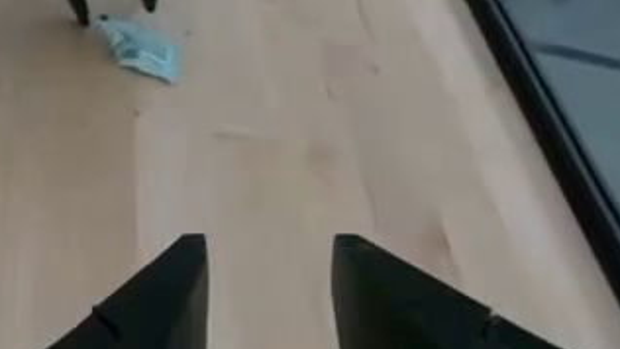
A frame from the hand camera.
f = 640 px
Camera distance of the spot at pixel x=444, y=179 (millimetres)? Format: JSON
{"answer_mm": 429}

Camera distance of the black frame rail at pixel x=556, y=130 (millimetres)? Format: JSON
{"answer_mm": 487}

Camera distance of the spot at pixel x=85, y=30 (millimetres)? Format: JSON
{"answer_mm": 370}

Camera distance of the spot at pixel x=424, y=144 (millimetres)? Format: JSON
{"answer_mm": 441}

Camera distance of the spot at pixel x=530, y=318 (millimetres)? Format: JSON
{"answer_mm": 388}

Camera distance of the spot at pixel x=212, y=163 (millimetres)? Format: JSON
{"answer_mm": 352}

